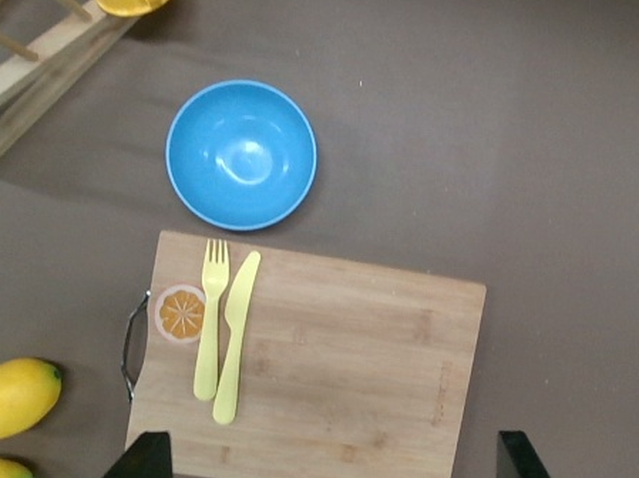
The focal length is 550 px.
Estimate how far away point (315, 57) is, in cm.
54.9
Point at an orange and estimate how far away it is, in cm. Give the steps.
Position in the image: (181, 303)
Edges: (179, 285), (179, 342)
Span in the image = 342 − 285 = 57 px
Physical span ≈ 5.5 cm
Depth = focal length × physical span ÷ span in the image = 550 × 5.5 ÷ 57 = 53.1 cm
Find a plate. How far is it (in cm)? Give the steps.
Position in the image: (241, 142)
Edges: (167, 155), (316, 155)
Span in the image = 316 − 167 = 149 px
Physical span ≈ 13.3 cm
Depth = focal length × physical span ÷ span in the image = 550 × 13.3 ÷ 149 = 49.1 cm
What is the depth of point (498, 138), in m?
0.57
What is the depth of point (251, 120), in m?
0.52
